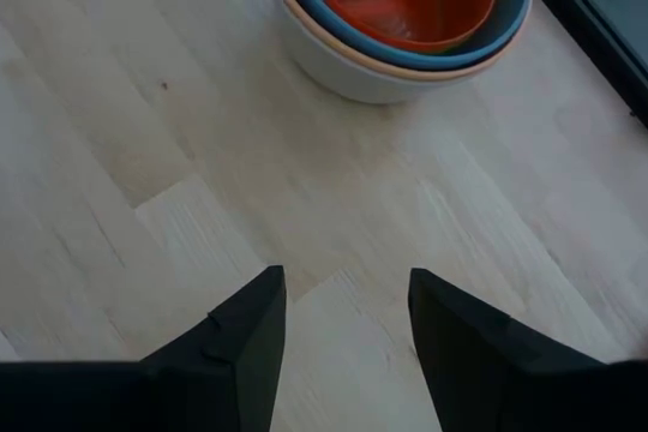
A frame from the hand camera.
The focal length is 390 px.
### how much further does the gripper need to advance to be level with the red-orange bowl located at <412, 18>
22.3 centimeters

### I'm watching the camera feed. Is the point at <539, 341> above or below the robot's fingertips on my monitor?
Below

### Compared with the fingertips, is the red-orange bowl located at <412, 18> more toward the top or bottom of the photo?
Top

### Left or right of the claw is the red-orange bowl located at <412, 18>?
Right

